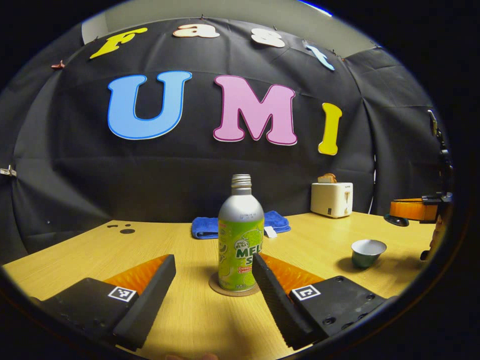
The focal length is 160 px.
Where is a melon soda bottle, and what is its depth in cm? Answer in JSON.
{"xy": [240, 240], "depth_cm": 15.9}
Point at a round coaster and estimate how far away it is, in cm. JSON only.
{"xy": [233, 290], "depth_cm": 16.5}
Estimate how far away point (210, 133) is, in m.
0.48
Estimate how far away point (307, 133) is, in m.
0.54
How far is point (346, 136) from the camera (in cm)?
57.2
